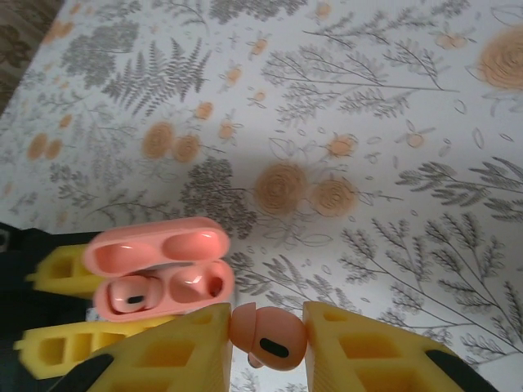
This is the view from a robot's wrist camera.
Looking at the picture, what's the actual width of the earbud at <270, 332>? Side to side, the width of the earbud at <270, 332> is about 1.4 cm.
